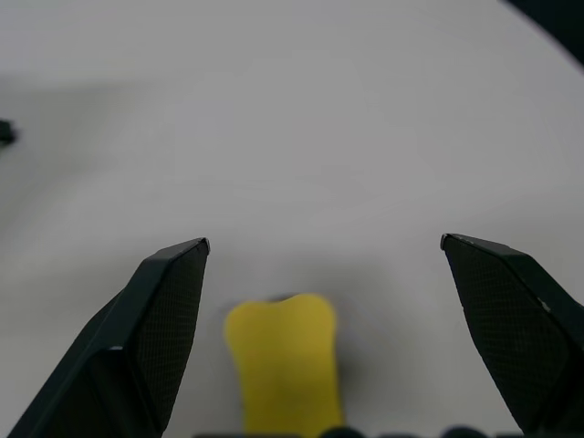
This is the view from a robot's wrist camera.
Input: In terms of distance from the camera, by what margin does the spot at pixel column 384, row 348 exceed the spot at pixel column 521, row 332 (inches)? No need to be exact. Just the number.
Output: 2
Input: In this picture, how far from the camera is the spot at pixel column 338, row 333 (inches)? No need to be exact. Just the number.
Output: 5
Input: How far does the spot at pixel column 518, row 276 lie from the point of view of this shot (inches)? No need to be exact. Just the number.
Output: 3
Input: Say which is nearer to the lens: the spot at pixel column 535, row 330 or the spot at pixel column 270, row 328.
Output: spot at pixel column 535, row 330
